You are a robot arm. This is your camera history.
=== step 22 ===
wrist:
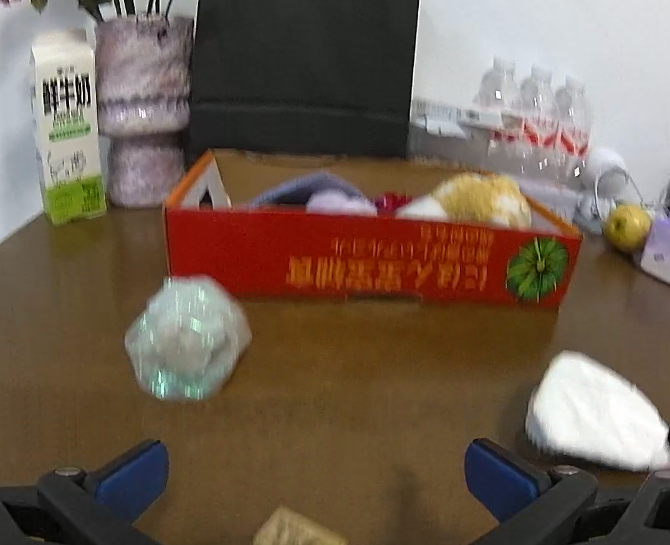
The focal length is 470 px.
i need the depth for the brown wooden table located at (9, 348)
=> 25.8 cm.
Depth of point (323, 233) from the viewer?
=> 32.4 cm.
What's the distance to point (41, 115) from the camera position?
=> 42.6 cm.
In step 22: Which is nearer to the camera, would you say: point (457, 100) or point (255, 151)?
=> Point (255, 151).
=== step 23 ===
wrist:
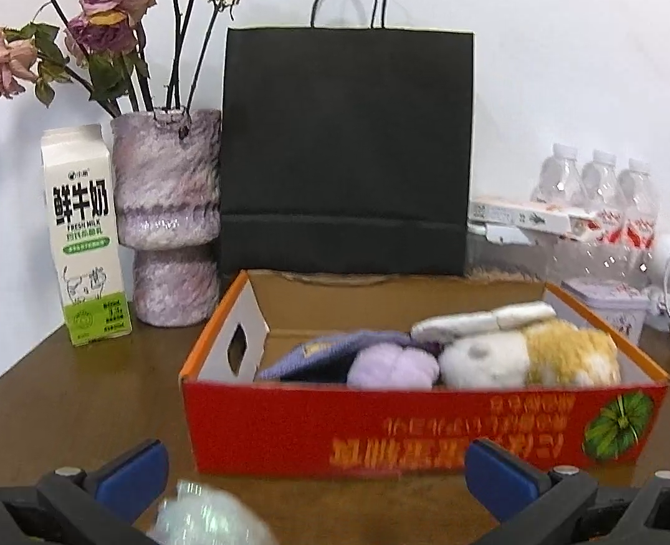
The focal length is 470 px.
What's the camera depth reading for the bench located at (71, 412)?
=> 32.9 cm.
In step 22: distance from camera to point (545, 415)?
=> 19.7 cm.
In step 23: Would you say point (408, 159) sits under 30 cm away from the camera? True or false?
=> False.
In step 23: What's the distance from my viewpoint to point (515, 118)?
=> 54.8 cm.
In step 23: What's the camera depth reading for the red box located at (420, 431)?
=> 25.9 cm.
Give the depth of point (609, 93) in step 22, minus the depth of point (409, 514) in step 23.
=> 38.7 cm.
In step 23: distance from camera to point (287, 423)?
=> 25.6 cm.
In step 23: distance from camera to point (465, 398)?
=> 25.2 cm.
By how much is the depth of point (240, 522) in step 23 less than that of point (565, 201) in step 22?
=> 38.8 cm.
